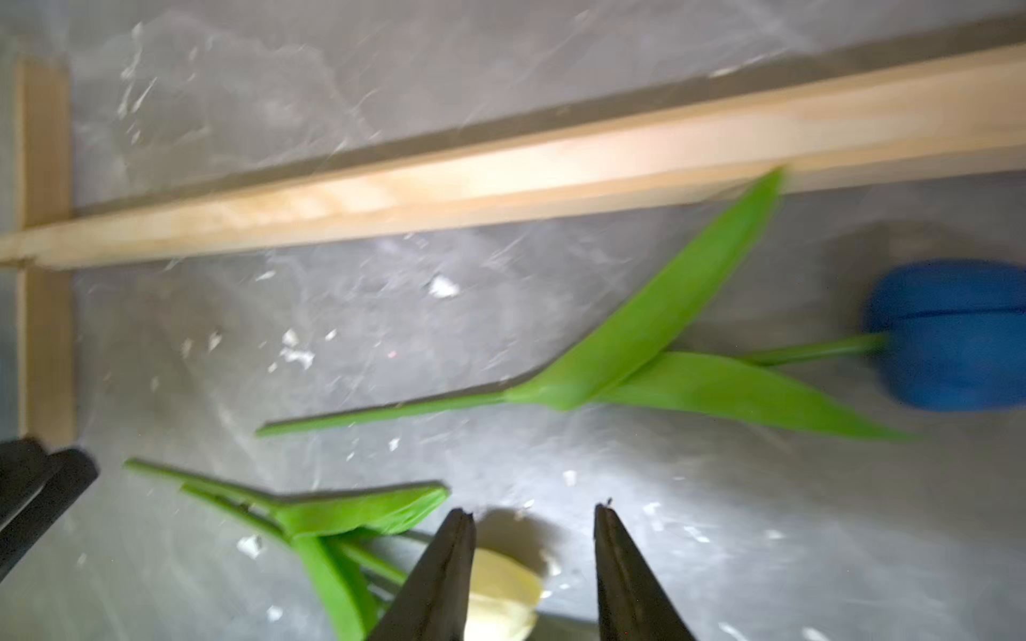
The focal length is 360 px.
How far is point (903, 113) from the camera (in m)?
0.082
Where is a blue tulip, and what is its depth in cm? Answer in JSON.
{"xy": [949, 308], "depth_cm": 9.4}
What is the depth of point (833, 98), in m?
0.085
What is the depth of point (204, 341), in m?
0.230
